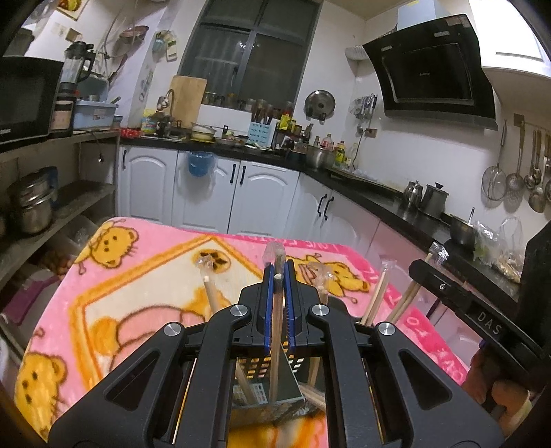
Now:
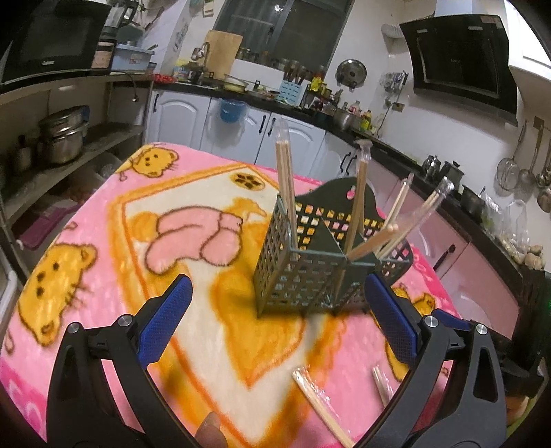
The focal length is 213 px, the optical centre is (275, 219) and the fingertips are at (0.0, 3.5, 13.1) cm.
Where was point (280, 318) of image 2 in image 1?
[249, 431]
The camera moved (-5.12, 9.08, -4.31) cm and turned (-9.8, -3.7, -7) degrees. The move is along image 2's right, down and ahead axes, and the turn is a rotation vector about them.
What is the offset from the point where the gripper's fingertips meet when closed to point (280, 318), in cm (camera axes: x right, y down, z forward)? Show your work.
Same point in image 1: (249, 431)
Lens distortion: too large to triangulate
Depth by eye: about 23.4 cm
Right of the camera: about 0.6 cm
Down from the camera: about 11.7 cm
Offset = (right, down, depth) - fingertips = (0.6, 11.7, 23.4) - (0.0, 3.5, 13.1) = (0.6, 8.2, 10.3) cm
Between the fingers? no
